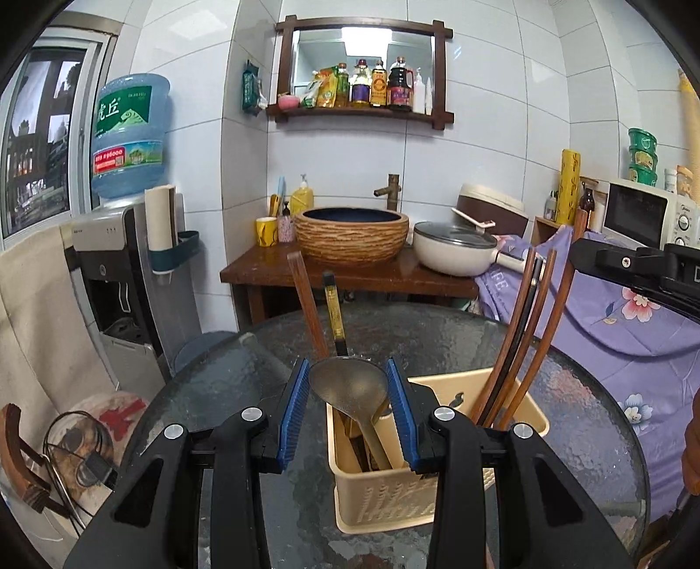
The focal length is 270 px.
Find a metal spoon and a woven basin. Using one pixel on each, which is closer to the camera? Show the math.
Metal spoon: at (351, 384), depth ≈ 11.5 cm
Woven basin: at (336, 236), depth ≈ 74.4 cm
Compare the depths: 11.5 < 74.4
Closer to the camera: metal spoon
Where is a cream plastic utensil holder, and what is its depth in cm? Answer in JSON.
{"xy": [383, 500], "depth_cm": 13.4}
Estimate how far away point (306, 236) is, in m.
0.793
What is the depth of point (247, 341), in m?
0.465
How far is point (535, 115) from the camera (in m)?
0.842
